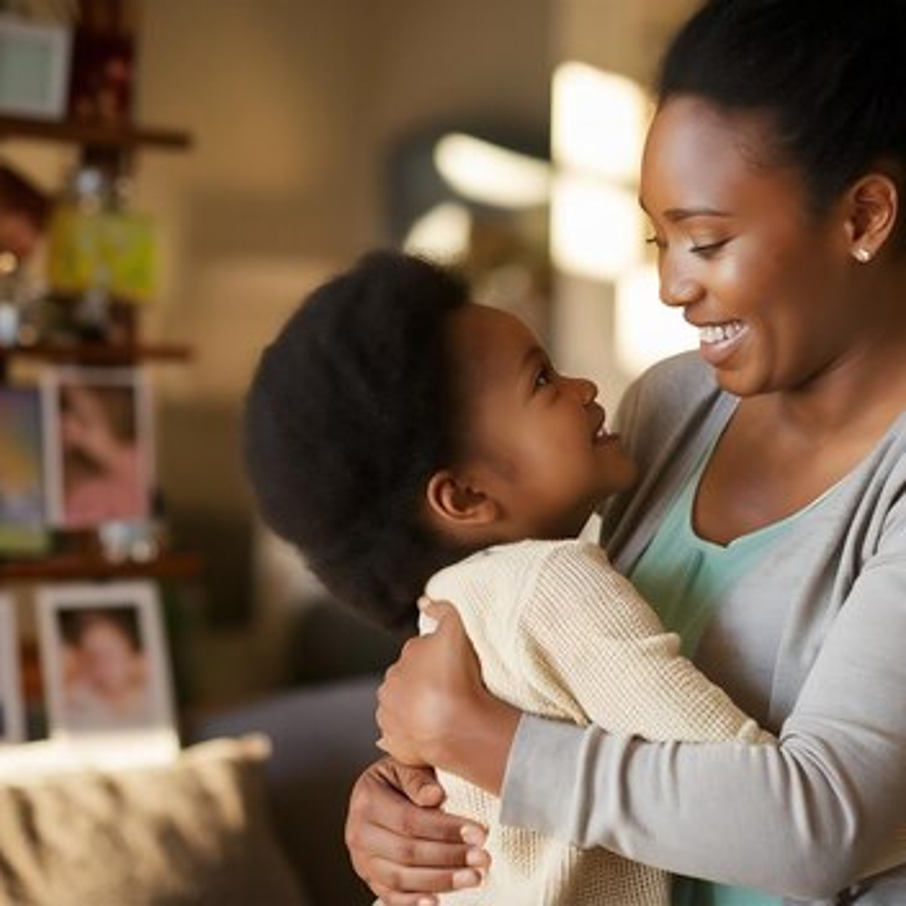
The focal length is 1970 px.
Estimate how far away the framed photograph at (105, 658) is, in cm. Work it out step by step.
Endpoints: (107, 582), (107, 735)
Physical size: about 22.6 cm
Apparent size = 735 - 582 = 153 px
Depth = focal length * physical size / apparent size = 1970 * 22.6 / 153 = 291.0 cm
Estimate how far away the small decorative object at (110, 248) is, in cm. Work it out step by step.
Endpoints: (48, 256), (158, 256)
Physical size: about 16.4 cm
Apparent size = 158 - 48 = 110 px
Depth = focal length * physical size / apparent size = 1970 * 16.4 / 110 = 293.7 cm
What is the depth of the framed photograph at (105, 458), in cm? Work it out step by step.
Endpoints: (96, 367), (96, 527)
Physical size: about 23.4 cm
Apparent size = 527 - 367 = 160 px
Depth = focal length * physical size / apparent size = 1970 * 23.4 / 160 = 288.1 cm
